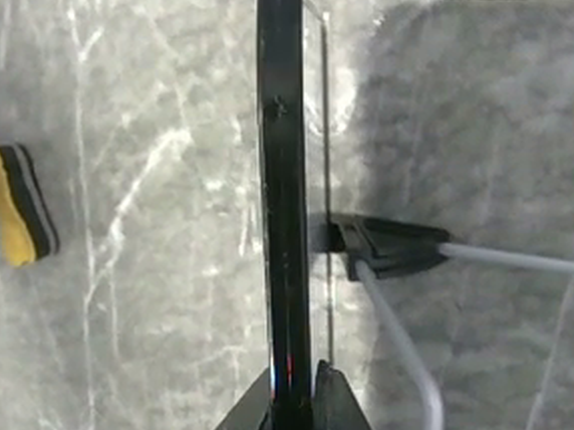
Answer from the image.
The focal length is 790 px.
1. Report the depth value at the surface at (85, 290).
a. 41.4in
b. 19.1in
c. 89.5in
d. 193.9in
b
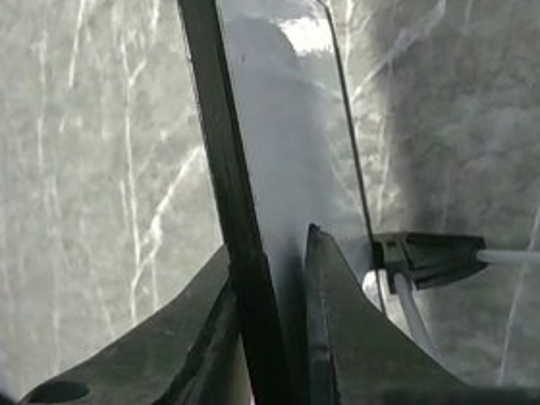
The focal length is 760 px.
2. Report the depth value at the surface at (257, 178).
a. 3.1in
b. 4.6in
b
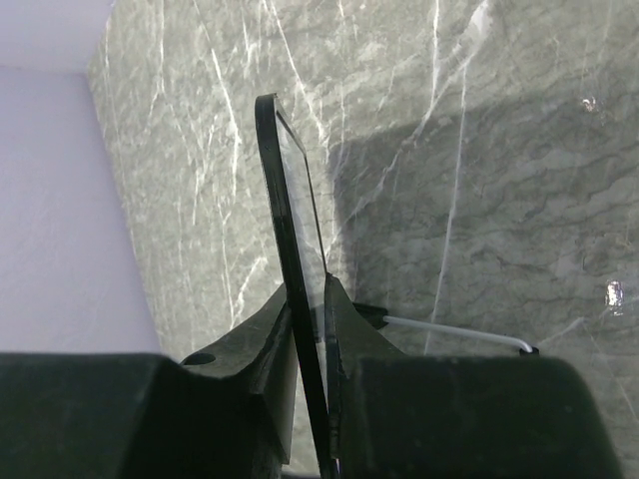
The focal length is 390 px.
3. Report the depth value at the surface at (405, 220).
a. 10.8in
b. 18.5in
a
